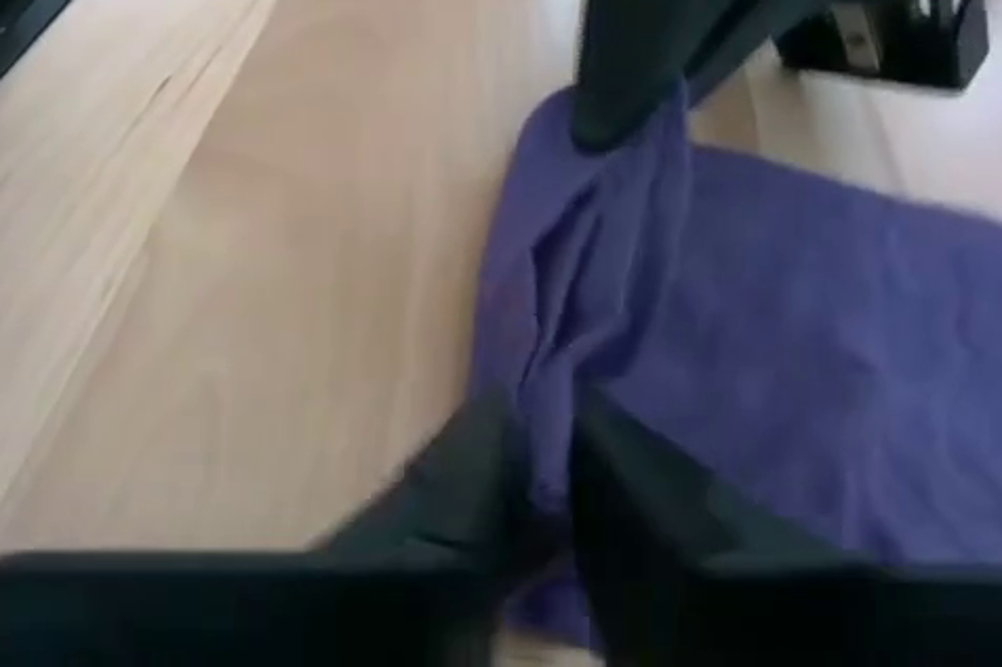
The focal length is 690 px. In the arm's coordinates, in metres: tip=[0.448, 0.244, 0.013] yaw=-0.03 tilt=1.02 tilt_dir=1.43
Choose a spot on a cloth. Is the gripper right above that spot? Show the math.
Cloth: at (851, 373)
Going straight down, the gripper lands at: (516, 452)
Error right in the picture ≈ 0.071 m
Error up in the picture ≈ 0.021 m
Picture right, in the arm's axes = (cos(yaw), sin(yaw)) = (cos(-0.03), sin(-0.03)) = (1.000, -0.030)
Picture up, in the arm's axes = (-sin(yaw), cos(yaw)) = (0.030, 1.000)
Move = error right × picture right + error up × picture up = 0.071 × (1.000, -0.030) + 0.021 × (0.030, 1.000) = (0.072, 0.019) m
Goal = tip + move = (0.448, 0.244) + (0.072, 0.019) = (0.520, 0.263) m
Distance to move = √(0.072² + 0.019²) = 0.074 m
Lined up (within 0.02 m)? 0.074 ≥ 0.02, so no
